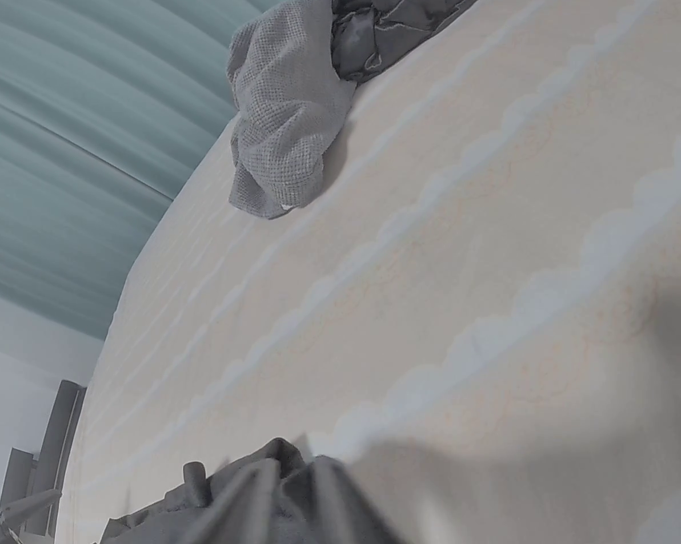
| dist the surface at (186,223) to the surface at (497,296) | 65 cm |
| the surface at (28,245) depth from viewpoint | 127 cm |
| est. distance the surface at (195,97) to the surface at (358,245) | 142 cm |
